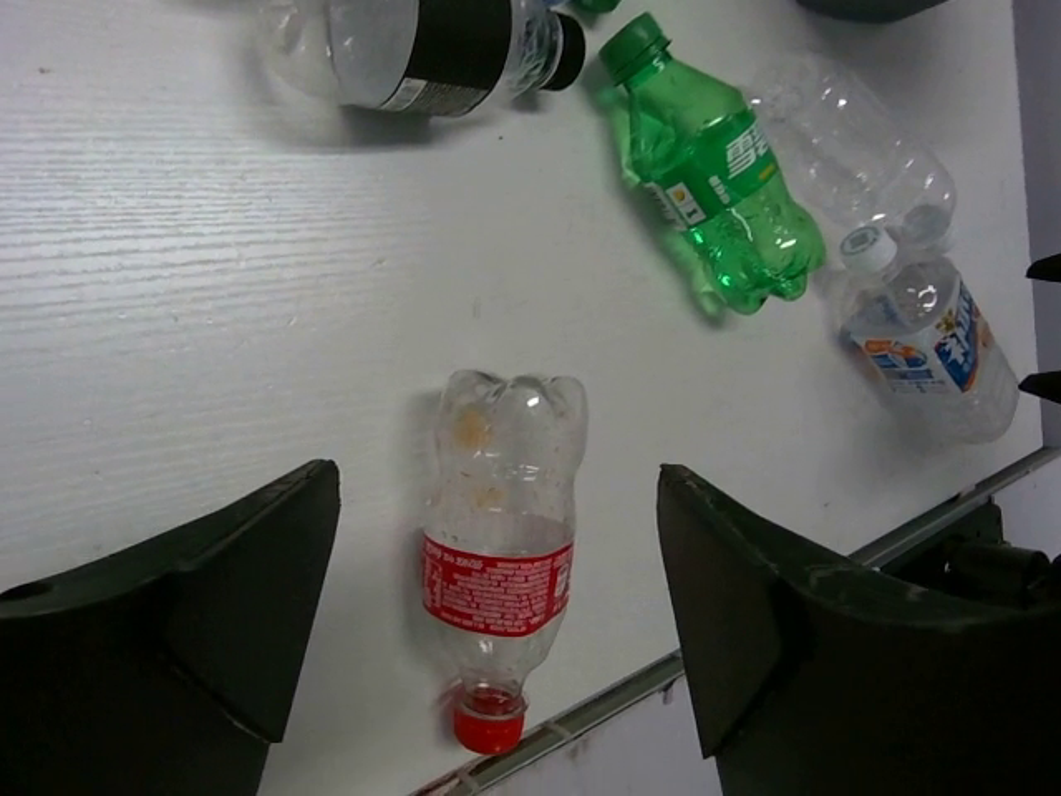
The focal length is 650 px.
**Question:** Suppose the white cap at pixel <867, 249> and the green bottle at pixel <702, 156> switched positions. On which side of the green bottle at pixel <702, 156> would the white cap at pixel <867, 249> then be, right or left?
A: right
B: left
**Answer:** B: left

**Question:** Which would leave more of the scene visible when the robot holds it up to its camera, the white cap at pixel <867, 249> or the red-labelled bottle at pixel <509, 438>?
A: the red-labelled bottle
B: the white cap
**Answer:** B: the white cap

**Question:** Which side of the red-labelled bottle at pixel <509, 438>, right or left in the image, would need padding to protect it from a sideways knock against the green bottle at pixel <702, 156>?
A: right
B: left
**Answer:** A: right

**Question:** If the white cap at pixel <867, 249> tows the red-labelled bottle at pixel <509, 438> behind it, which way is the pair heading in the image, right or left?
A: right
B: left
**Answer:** A: right

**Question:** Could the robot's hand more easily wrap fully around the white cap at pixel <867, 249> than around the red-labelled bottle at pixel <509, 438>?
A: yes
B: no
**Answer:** A: yes

